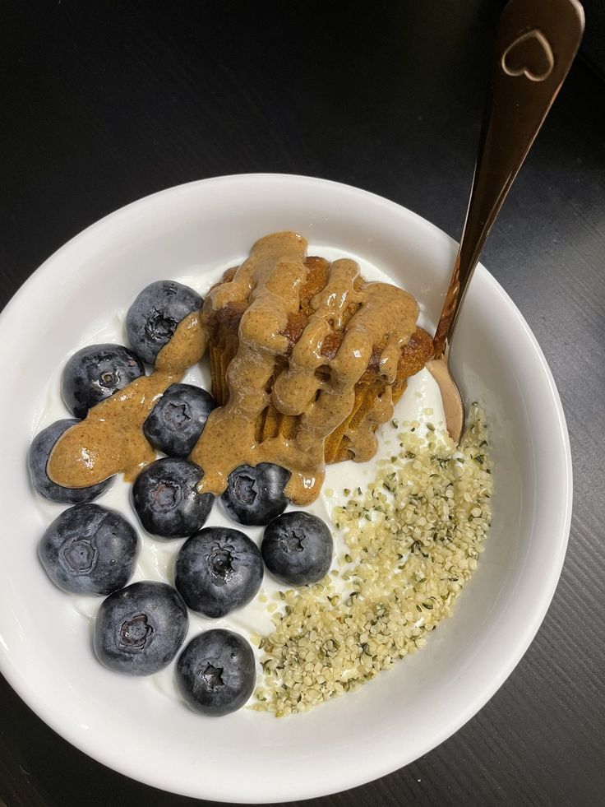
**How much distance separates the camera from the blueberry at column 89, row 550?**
20.9 cm

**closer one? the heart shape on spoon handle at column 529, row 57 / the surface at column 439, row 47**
the heart shape on spoon handle at column 529, row 57

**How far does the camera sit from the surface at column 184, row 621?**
21.3 cm

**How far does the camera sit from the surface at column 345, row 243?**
22.8 cm

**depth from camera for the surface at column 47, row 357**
22.0 cm

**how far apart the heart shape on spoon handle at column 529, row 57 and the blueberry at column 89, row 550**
12.9 cm

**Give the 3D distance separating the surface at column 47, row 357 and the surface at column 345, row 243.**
7.1 cm

